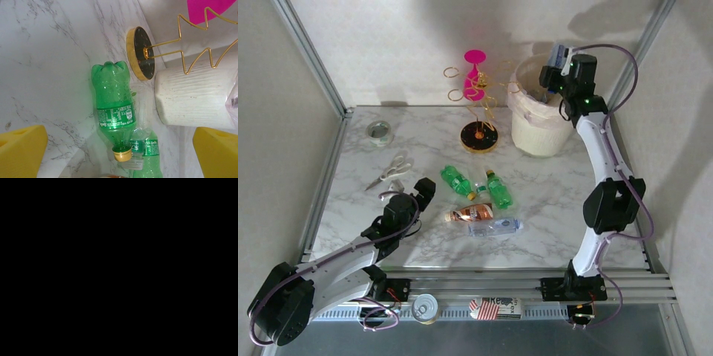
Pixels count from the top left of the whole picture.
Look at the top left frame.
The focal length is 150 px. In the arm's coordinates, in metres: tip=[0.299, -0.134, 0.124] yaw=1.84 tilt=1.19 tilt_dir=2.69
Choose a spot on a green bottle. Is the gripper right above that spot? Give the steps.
Green bottle: pixel (112, 100)
Where the gripper would land: (28, 129)
Error right in the image ≈ 0.092 m
Error up in the image ≈ 0.042 m
Image right, in the arm's axes = (cos(yaw), sin(yaw)) = (cos(1.84), sin(1.84)) = (-0.266, 0.964)
Image up, in the arm's axes = (-sin(yaw), cos(yaw)) = (-0.964, -0.266)
Move = error right × image right + error up × image up = 0.092 × (-0.266, 0.964) + 0.042 × (-0.964, -0.266) = (-0.065, 0.078) m
New position = tip + move = (0.299, -0.134) + (-0.065, 0.078) = (0.234, -0.056) m
Distance to move = √((-0.065)² + 0.078²) = 0.102 m
Lined up (within 0.02 m)? 0.102 ≥ 0.02, so no
